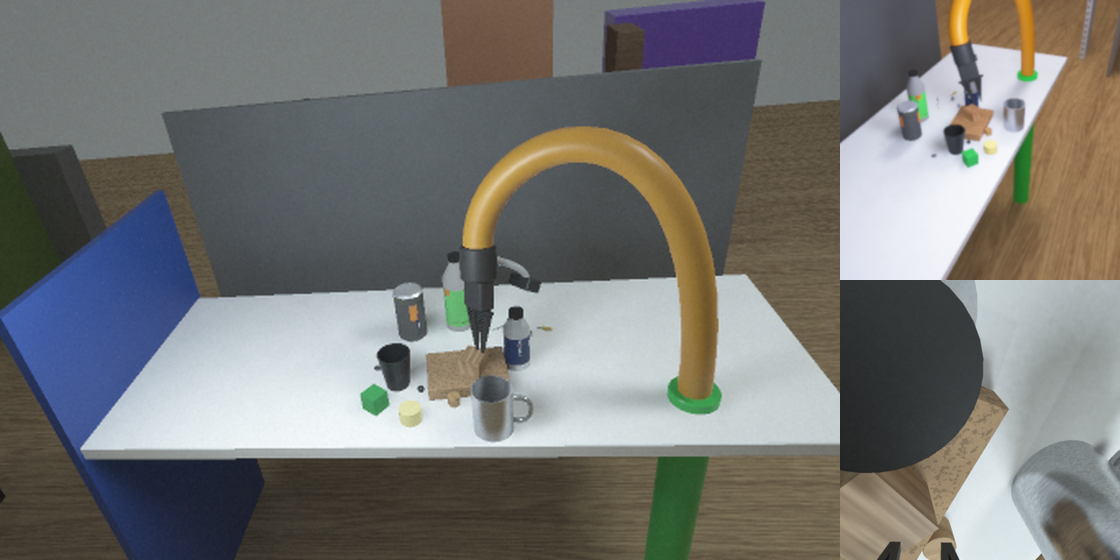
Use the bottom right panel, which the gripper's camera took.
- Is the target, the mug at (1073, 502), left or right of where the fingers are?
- Right
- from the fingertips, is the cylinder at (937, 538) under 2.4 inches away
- No
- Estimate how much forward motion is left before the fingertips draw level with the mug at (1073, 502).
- 5.3 centimeters
